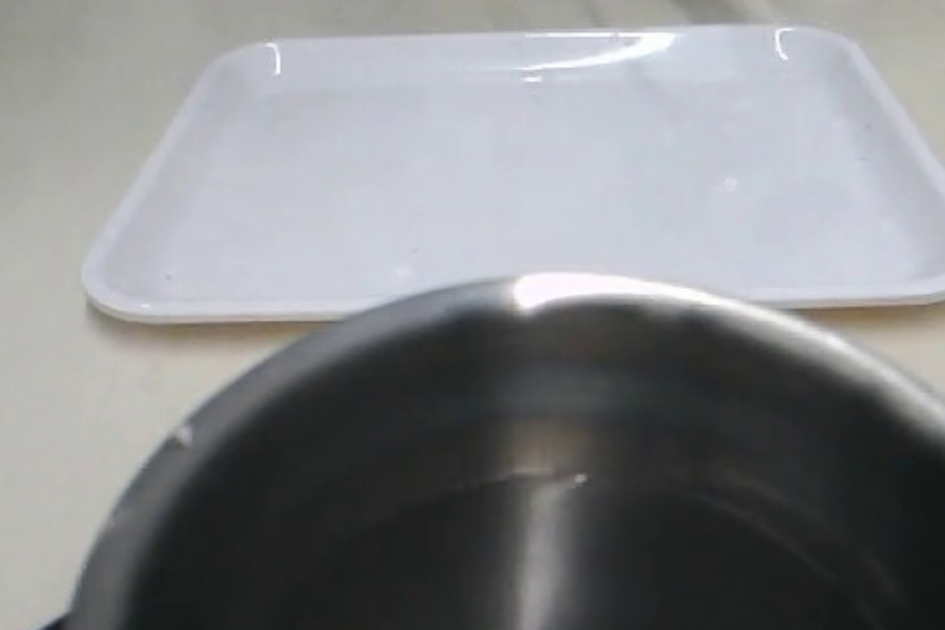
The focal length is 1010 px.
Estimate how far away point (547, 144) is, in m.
0.369
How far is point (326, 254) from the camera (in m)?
0.312
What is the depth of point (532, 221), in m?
0.326
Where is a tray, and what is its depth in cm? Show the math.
Location: (336, 174)
Endpoints: (135, 181), (937, 162)
Size in pixels = √((937 − 135)² + (181 − 162)²) = 802 px
True size ≈ 26.2 cm
Depth = focal length × true size / size in pixels = 1010 × 26.2 / 802 = 33.0 cm
